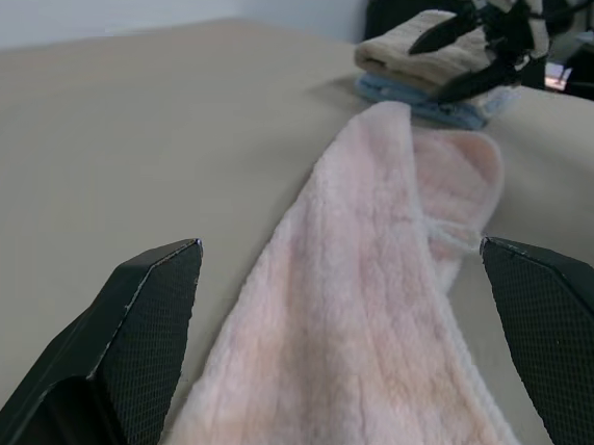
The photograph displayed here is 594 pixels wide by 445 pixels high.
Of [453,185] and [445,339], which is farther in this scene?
[453,185]

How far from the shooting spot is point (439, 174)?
1.178 ft

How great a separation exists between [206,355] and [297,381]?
0.151ft

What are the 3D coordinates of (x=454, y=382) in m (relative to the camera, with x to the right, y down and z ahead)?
(0.070, 0.072, 0.181)

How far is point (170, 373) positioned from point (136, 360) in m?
0.015

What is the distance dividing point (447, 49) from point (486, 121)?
0.322ft

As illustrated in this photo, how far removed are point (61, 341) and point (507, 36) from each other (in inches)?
16.19

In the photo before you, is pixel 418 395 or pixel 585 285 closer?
pixel 585 285

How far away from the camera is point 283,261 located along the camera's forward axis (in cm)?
23.7

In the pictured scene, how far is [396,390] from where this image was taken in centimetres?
17.4

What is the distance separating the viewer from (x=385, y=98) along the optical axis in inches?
20.26

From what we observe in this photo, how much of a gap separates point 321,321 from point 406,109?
0.962 feet

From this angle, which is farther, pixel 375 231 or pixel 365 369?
pixel 375 231

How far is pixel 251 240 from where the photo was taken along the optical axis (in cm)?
26.6

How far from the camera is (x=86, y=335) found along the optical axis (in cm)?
6.2

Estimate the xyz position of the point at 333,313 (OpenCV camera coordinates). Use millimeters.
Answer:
(18, 46, 206)

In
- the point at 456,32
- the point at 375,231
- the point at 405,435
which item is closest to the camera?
the point at 405,435

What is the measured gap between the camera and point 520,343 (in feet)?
0.276

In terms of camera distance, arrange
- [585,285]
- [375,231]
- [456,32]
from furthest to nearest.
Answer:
[456,32] → [375,231] → [585,285]

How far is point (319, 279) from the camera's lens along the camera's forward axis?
0.730ft

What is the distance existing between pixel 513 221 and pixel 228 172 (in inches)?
8.93

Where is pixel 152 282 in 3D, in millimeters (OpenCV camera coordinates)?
(-26, 11, 75)

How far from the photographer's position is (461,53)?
1.499ft
